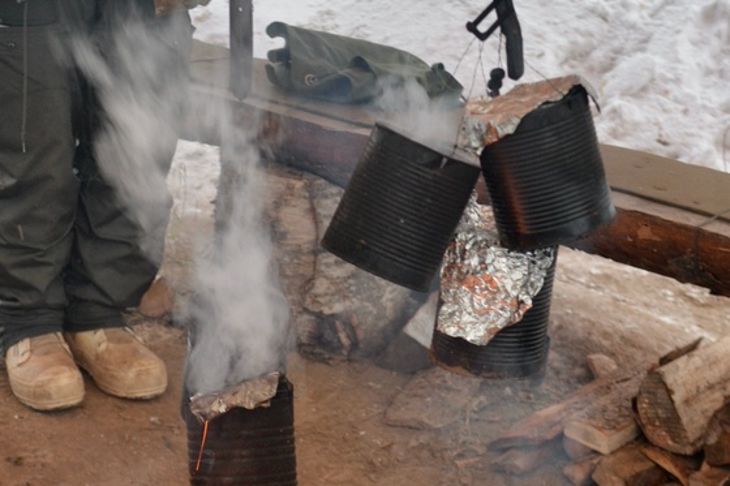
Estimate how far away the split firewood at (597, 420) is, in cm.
432.4
